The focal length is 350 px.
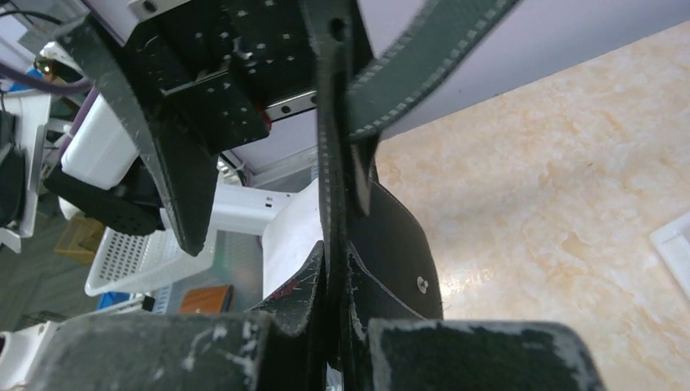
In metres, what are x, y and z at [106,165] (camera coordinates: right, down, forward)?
(-0.251, -0.034, 0.367)

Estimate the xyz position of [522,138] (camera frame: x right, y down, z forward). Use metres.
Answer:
(0.295, -0.098, 0.582)

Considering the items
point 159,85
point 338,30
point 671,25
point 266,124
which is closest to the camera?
point 338,30

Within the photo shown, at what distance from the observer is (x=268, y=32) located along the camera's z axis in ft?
0.585

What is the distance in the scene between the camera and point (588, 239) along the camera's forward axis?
455 mm

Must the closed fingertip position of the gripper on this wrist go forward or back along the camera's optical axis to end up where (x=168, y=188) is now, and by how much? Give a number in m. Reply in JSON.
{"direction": "forward", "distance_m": 0.026}

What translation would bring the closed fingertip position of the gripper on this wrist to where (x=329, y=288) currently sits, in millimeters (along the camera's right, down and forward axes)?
(-1, 6, -45)

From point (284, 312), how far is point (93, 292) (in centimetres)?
77.3

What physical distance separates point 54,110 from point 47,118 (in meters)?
0.013

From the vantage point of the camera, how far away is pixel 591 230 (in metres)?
0.460

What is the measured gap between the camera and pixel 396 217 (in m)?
0.181

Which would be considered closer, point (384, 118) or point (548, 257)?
point (384, 118)

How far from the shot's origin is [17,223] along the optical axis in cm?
42.6

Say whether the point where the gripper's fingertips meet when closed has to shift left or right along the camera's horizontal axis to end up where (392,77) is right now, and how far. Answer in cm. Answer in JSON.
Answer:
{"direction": "right", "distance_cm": 1.9}

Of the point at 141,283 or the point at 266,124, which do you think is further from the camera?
the point at 141,283

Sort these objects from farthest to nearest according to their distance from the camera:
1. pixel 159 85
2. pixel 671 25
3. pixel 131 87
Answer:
pixel 671 25, pixel 159 85, pixel 131 87

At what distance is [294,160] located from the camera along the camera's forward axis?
798mm

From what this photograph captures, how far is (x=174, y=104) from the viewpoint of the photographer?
19.6cm

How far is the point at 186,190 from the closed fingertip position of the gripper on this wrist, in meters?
0.093

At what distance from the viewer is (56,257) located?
2.798m

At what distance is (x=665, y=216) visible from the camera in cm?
43.2

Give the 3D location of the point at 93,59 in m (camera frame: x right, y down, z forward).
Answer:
(-0.115, -0.063, 0.160)

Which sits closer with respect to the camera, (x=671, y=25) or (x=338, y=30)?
(x=338, y=30)

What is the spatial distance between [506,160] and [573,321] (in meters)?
0.263

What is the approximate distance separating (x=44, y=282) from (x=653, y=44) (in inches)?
142.44

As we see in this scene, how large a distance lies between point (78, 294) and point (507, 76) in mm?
2850

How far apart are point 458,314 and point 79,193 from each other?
481 millimetres
